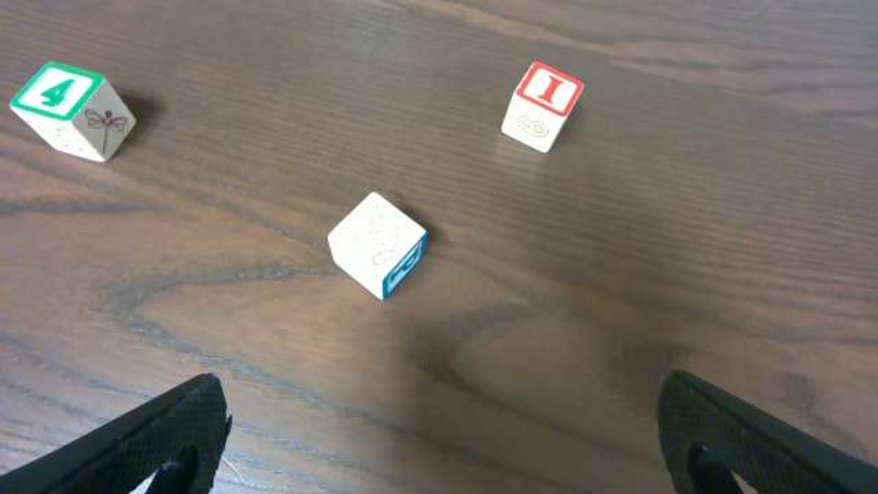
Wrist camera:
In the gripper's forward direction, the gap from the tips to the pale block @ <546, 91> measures 17.1cm.
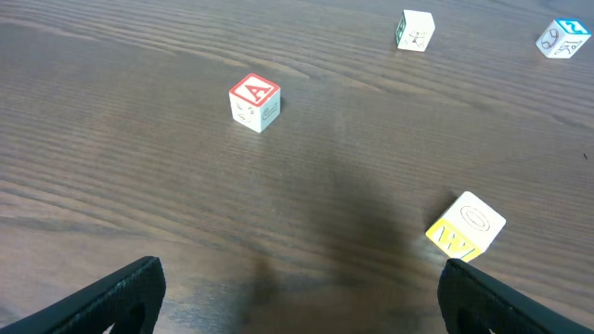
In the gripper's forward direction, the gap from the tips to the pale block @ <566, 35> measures 27.9cm.
